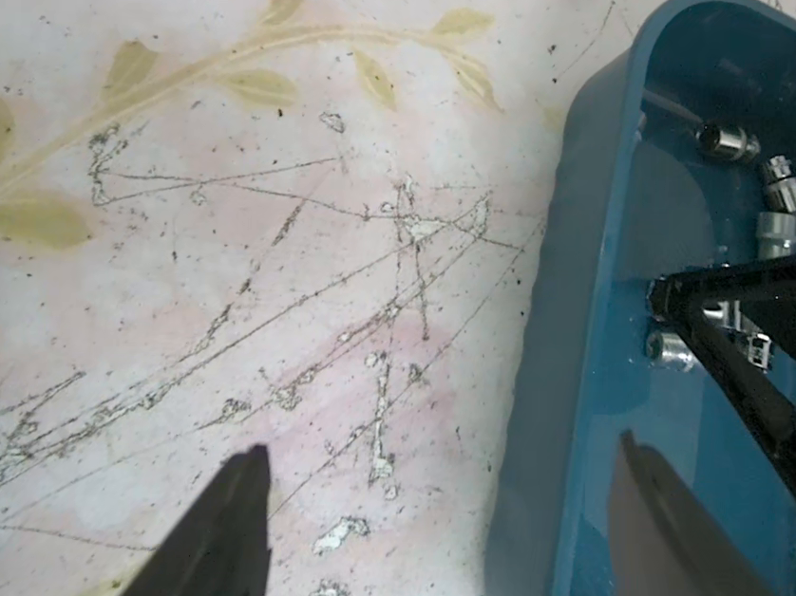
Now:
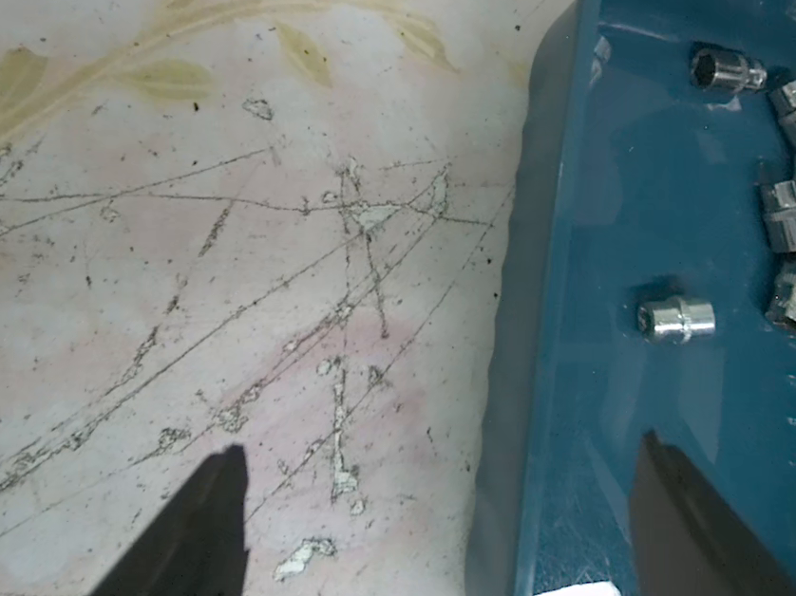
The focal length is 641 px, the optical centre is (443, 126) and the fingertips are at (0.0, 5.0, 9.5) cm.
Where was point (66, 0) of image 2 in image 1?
[178, 5]
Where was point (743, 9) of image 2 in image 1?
[744, 89]
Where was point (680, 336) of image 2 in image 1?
[683, 365]
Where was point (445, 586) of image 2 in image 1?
[462, 576]
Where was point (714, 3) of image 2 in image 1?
[722, 81]
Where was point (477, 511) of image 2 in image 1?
[499, 508]
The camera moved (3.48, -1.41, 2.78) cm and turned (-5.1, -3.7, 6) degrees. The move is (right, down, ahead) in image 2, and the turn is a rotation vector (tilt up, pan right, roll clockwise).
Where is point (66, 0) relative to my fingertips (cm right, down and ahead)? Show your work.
In image 1: (178, 5)
Lens distortion: small
Corrected for the turn = (178, 5) rotated by (5.1, 3.7, -6) degrees = (207, -25)
Parallax in x = 207 − 66 = 141 px
Pixels from centre = 207 − 443 = -236 px
Depth = (focal length × move right − pixels from centre × move ahead) / parallax = (641 × 3.48 − (-236) × 2.78) / 141 = (2230.68 − (-656.08)) / 141 = 2886.76 / 141 = 20.5 cm
Right of the camera ≈ -12.1 cm
Down from the camera ≈ -3.8 cm
Offset = (right, down, depth) − fingertips = (-12.1, -3.8, 20.5) − (0.0, 5.0, 9.5) = (-12.1, -8.8, 11.0) cm
Would closing now pinch that exact spot? no
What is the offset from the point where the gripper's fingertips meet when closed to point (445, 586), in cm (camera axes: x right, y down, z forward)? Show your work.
In image 1: (462, 576)
Lens distortion: small
Corrected for the turn = (462, 576) rotated by (5.1, 3.7, -6) degrees = (543, 492)
Parallax in x = 543 − 445 = 98 px
Pixels from centre = 543 − 443 = 100 px
Depth = (focal length × move right − pixels from centre × move ahead) / parallax = (641 × 3.48 − 100 × 2.78) / 98 = (2230.68 − 278) / 98 = 1952.68 / 98 = 19.9 cm
Right of the camera ≈ 0.1 cm
Down from the camera ≈ 13.4 cm
Offset = (right, down, depth) − fingertips = (0.1, 13.4, 19.9) − (0.0, 5.0, 9.5) = (0.1, 8.4, 10.4) cm
Would closing now pinch that exact spot? no
